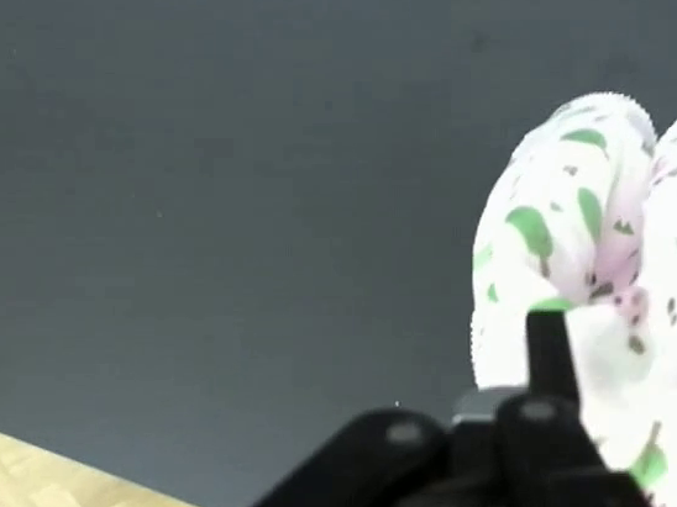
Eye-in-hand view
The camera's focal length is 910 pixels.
> Depth estimate for the point at (200, 194), please.
20.2 in
> From the camera, how far is the point at (306, 125)?
18.6 in
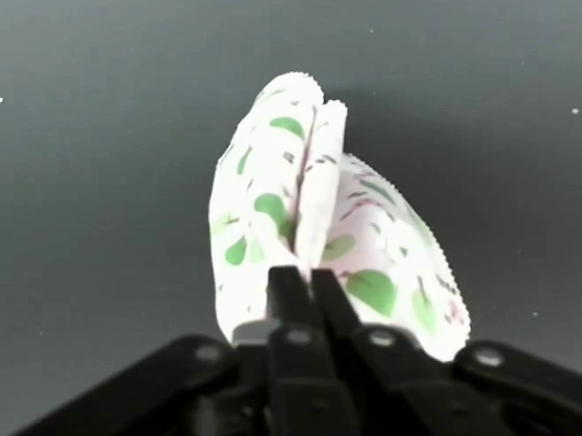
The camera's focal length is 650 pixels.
> Depth estimate for the point at (177, 322), please.
16.5 in
> From the camera, how far is the point at (168, 100)?
14.7 in
